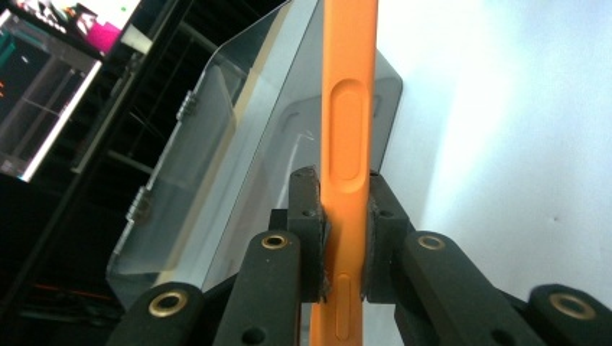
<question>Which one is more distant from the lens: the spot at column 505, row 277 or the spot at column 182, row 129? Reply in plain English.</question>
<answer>Between the spot at column 505, row 277 and the spot at column 182, row 129, the one lying at greater depth is the spot at column 182, row 129.</answer>
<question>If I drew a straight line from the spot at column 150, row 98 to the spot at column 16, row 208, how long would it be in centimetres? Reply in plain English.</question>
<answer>A string stretched from the spot at column 150, row 98 to the spot at column 16, row 208 would measure 72.2 centimetres.</answer>
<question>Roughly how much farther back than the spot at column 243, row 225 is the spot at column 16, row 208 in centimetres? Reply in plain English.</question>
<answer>Relative to the spot at column 243, row 225, the spot at column 16, row 208 is further back by 89.5 centimetres.</answer>
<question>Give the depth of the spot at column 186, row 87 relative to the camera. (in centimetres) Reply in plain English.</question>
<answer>The camera sees the spot at column 186, row 87 at a depth of 170.6 centimetres.</answer>
